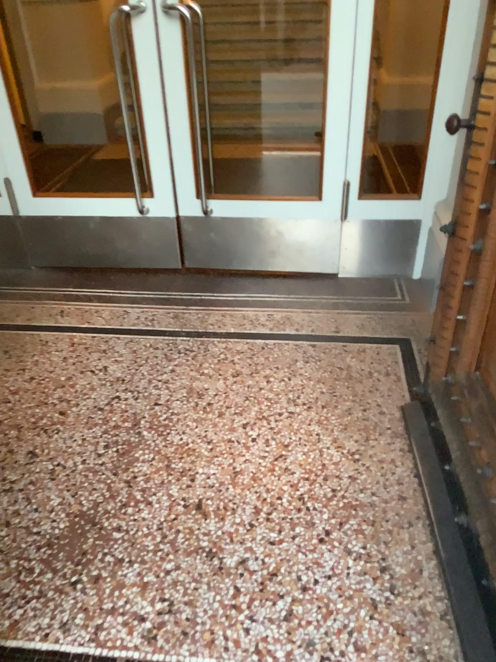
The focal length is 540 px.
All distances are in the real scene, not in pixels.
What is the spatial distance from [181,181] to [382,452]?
165 cm

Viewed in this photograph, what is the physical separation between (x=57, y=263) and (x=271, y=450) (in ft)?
5.91

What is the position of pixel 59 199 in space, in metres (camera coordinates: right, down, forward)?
(-0.97, -0.64, 2.82)

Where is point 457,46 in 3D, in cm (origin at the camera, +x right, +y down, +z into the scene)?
(89, -117, 231)

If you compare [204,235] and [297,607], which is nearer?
[297,607]

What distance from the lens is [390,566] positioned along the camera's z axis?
4.92 ft

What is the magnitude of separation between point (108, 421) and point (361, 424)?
929mm

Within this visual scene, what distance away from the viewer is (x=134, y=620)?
1.40 m

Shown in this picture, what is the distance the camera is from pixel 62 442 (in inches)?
76.4

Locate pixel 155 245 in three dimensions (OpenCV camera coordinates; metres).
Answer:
(-0.49, -0.42, 2.93)

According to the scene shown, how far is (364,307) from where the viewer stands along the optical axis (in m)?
2.63

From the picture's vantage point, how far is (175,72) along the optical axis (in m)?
2.44

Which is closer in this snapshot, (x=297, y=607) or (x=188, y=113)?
(x=297, y=607)

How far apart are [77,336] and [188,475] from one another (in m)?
1.01

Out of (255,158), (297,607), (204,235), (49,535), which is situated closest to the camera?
(297,607)

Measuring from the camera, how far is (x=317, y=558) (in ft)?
5.01

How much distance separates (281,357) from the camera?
232cm

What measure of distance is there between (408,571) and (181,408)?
97 cm

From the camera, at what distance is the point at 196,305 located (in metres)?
2.69

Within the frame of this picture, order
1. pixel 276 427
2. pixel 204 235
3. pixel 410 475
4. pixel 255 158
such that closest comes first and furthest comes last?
1. pixel 410 475
2. pixel 276 427
3. pixel 204 235
4. pixel 255 158

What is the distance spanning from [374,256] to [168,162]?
115 cm

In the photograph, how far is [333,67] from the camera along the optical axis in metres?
2.36

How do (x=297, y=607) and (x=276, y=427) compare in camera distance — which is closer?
(x=297, y=607)
